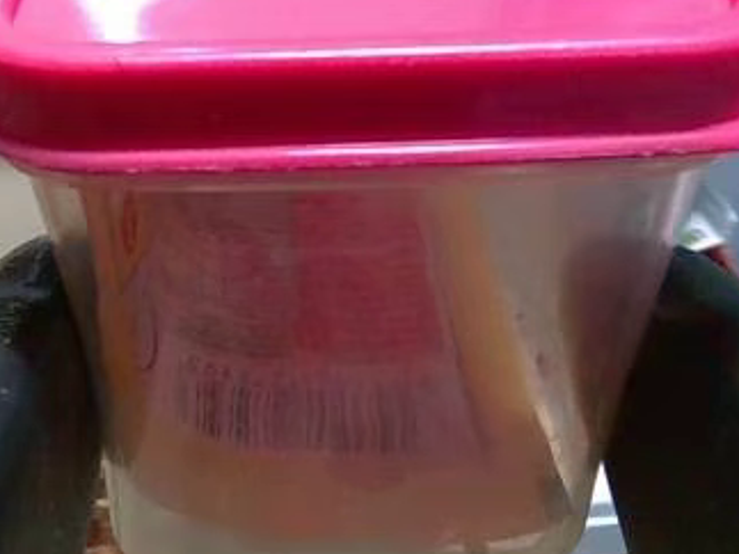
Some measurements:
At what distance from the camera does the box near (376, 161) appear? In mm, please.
62
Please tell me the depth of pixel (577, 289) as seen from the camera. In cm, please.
7.8
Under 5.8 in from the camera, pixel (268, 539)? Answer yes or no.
Yes
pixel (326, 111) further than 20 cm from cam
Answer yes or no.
No
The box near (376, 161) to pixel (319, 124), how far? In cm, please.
0.5
